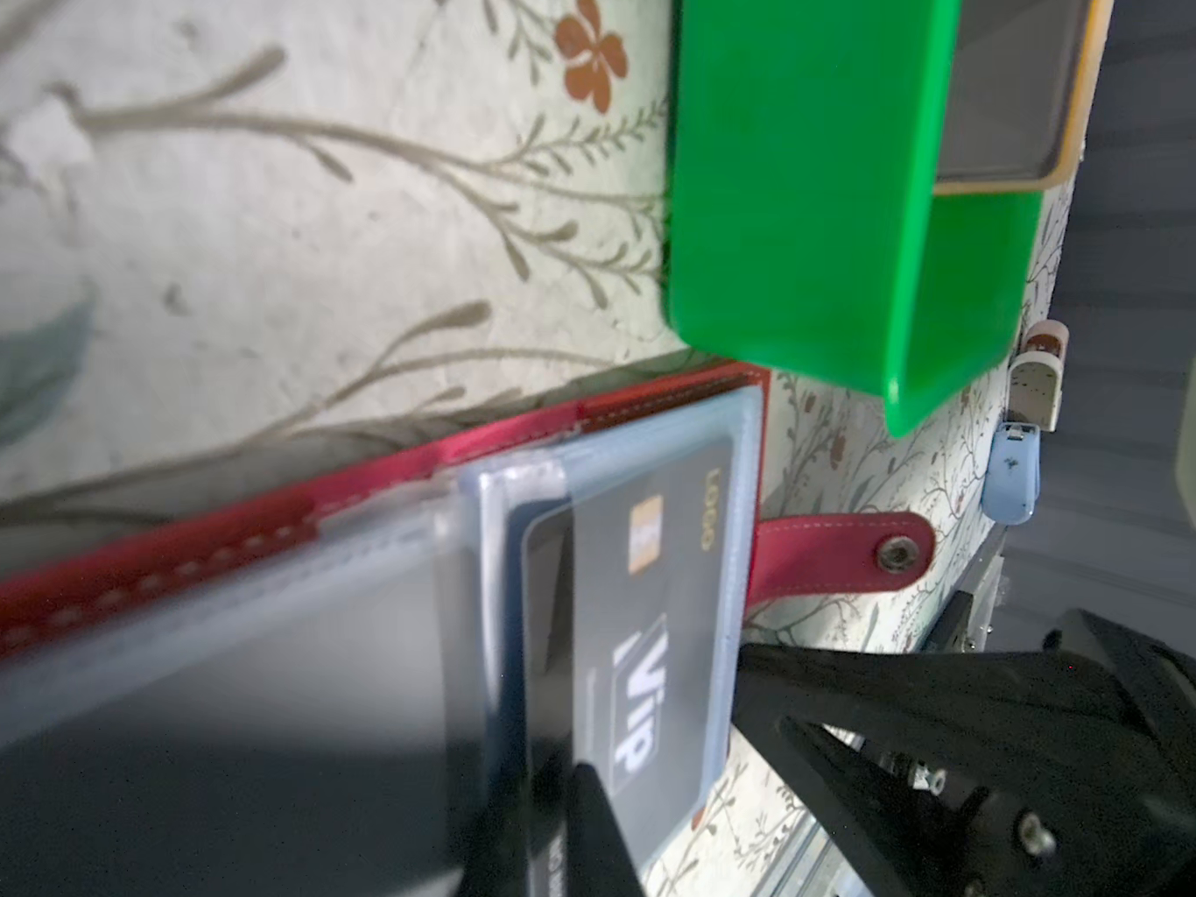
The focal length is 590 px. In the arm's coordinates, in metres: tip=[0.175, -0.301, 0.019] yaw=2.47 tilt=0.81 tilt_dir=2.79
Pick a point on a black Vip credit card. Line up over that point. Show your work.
Black Vip credit card: pixel (641, 666)
Where the gripper would land: (501, 775)
Gap right in the image ≈ 0.022 m
Gap up in the image ≈ 0.015 m
Image right, in the arm's axes = (cos(yaw), sin(yaw)) = (cos(2.47), sin(2.47)) = (-0.783, 0.622)
Image up, in the arm's axes = (-sin(yaw), cos(yaw)) = (-0.622, -0.783)
Move = gap right × image right + gap up × image up = 0.022 × (-0.783, 0.622) + 0.015 × (-0.622, -0.783) = (-0.027, 0.002) m
New position = tip + move = (0.175, -0.301) + (-0.027, 0.002) = (0.148, -0.299) m
Distance to move = √((-0.027)² + 0.002²) = 0.027 m
Lined up already (within 0.02 m)? 0.027 ≥ 0.02, so no
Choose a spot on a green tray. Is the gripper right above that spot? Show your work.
Green tray: pixel (794, 166)
Where the gripper would land: (501, 775)
Gap right in the image ≈ 0.027 m
Gap up in the image ≈ 0.089 m
Image right, in the arm's axes = (cos(yaw), sin(yaw)) = (cos(2.47), sin(2.47)) = (-0.783, 0.622)
Image up, in the arm's axes = (-sin(yaw), cos(yaw)) = (-0.622, -0.783)
Move = gap right × image right + gap up × image up = 0.027 × (-0.783, 0.622) + 0.089 × (-0.622, -0.783) = (-0.076, -0.053) m
New position = tip + move = (0.175, -0.301) + (-0.076, -0.053) = (0.099, -0.354) m
Distance to move = √((-0.076)² + (-0.053)²) = 0.093 m
Lined up (within 0.02 m)? 0.093 ≥ 0.02, so no
